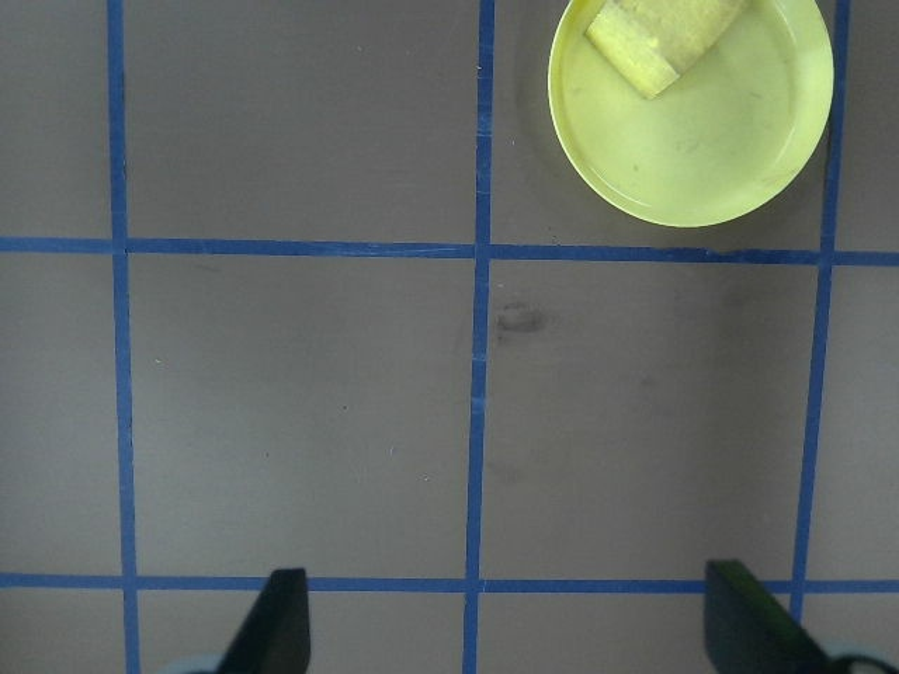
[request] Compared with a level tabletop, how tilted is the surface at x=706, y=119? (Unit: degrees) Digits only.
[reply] 1
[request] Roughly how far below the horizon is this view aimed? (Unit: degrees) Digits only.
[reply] 83
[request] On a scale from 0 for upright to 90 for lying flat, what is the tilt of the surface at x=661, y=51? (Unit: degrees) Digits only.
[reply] 89
